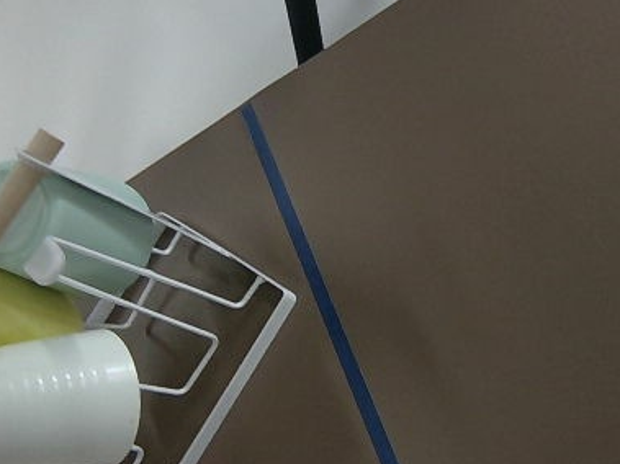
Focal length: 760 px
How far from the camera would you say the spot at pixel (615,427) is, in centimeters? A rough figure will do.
37 centimeters
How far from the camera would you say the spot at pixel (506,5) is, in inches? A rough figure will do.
19 inches
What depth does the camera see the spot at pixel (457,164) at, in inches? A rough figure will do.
18 inches
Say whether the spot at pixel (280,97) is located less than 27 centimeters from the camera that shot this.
no
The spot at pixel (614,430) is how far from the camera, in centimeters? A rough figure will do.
37 centimeters
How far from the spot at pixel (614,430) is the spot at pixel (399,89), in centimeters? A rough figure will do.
25 centimeters
